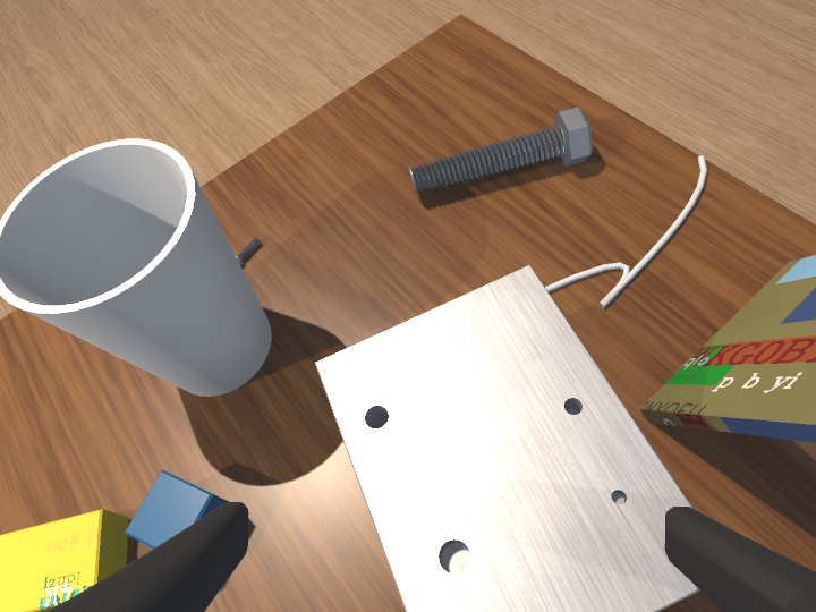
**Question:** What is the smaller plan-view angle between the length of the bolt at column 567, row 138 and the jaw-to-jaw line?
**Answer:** about 12°

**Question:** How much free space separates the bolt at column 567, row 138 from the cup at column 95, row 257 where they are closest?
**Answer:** about 9.6 centimetres

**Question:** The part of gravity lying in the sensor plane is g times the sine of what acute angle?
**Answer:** about 32°

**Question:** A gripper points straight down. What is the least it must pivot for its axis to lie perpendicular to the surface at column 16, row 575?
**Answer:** about 0°

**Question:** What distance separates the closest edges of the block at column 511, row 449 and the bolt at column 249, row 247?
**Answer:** about 10.9 centimetres

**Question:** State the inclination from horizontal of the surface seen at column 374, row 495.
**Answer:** about 0°

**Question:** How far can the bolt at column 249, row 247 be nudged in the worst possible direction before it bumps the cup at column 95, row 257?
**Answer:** about 1.8 centimetres

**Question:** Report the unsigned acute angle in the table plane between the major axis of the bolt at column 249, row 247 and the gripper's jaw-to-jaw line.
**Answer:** about 52°

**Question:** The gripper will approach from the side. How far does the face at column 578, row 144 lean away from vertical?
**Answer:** about 30°

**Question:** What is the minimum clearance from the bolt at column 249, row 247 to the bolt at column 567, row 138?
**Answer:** about 8.7 centimetres

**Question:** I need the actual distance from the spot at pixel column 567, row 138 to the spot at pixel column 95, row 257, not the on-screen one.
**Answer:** about 22.5 centimetres

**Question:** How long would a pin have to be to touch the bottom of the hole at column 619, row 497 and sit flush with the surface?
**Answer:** about 0.4 centimetres

